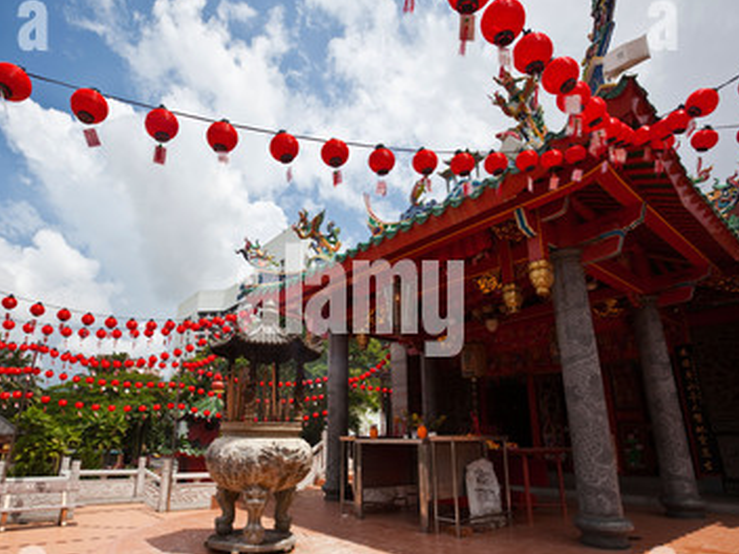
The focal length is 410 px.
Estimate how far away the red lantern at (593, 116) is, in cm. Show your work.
Opposite edges: (592, 95), (592, 131)
Actual size ≈ 35.6 cm
Size in the image = 131 − 95 = 36 px
Depth = focal length × actual size / size in the image = 410 × 35.6 / 36 = 405.4 cm
